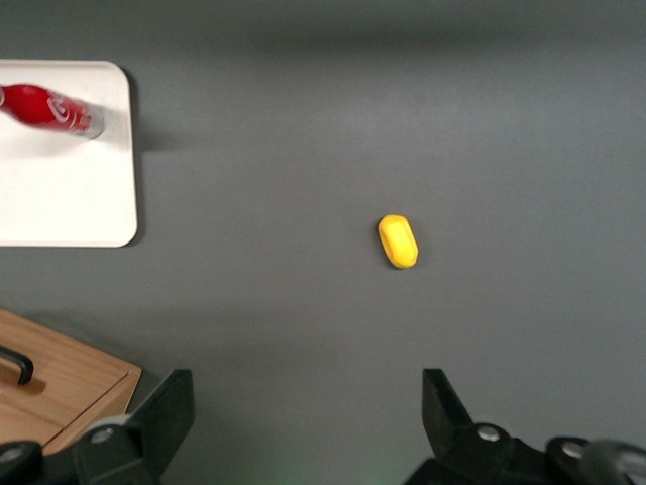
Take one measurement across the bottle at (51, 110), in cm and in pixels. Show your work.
Real span ≈ 4.7 cm
Endpoints: (47, 130), (55, 92)
Span in the image = √((55 − 47)² + (130 − 92)²) = 39 px
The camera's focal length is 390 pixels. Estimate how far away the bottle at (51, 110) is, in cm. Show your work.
Distance = focal length × real span ÷ span in the image = 390 × 4.7 ÷ 39 = 47.0 cm
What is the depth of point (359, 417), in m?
0.645
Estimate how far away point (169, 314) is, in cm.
61.5
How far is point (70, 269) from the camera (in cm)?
60.2
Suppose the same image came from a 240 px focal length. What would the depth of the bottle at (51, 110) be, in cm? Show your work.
Distance = focal length × real span ÷ span in the image = 240 × 4.7 ÷ 39 = 28.9 cm
